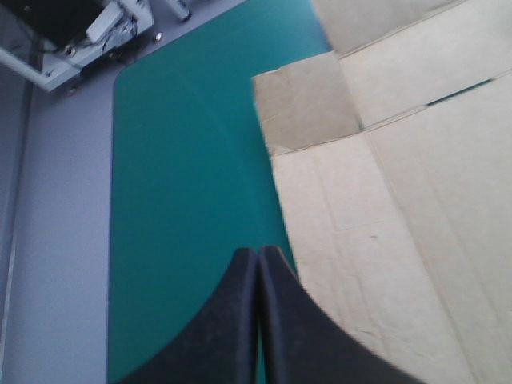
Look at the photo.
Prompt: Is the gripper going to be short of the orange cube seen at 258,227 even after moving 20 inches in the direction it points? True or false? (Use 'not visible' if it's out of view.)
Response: not visible

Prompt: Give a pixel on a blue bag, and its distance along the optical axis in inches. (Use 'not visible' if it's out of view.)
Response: not visible

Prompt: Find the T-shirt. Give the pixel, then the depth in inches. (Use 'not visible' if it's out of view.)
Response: not visible

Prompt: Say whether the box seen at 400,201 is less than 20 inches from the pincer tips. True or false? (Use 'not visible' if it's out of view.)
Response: True.

